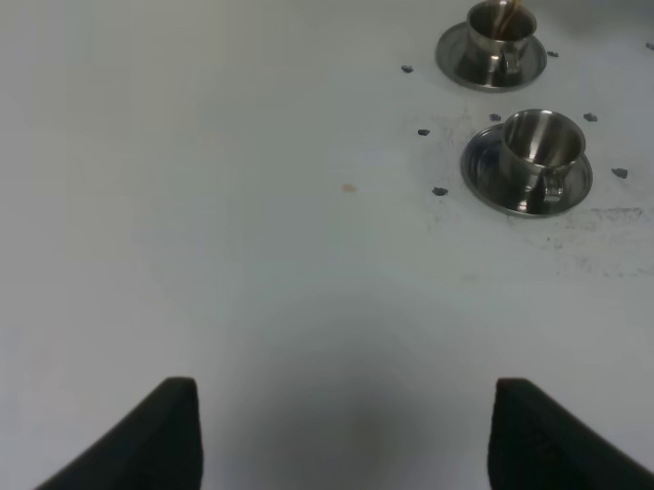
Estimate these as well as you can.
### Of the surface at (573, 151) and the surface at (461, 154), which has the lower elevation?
The surface at (461, 154)

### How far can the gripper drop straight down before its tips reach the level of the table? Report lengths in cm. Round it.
24 cm

